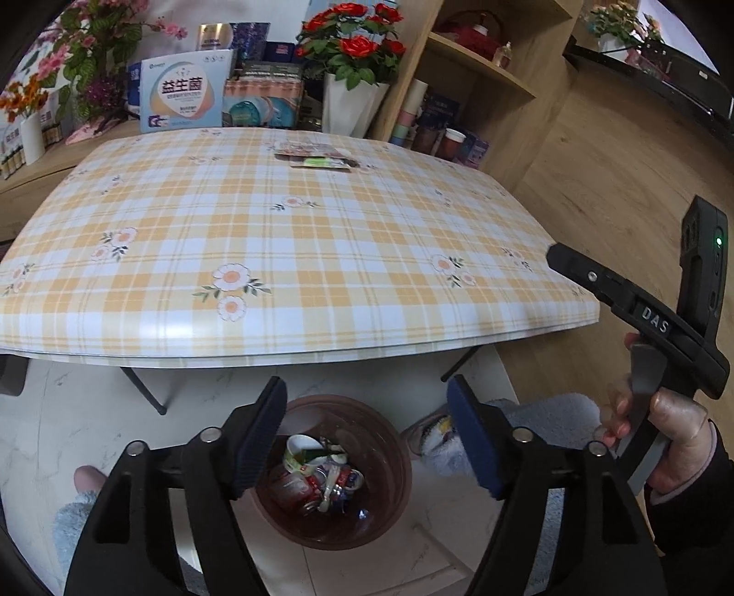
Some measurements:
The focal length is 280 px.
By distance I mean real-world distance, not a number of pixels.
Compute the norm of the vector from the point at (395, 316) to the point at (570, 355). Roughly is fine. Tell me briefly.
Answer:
Roughly 74 centimetres.
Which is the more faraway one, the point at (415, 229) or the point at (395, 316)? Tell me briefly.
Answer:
It's the point at (415, 229).
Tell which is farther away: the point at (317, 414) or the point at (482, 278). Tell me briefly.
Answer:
The point at (317, 414) is further away.
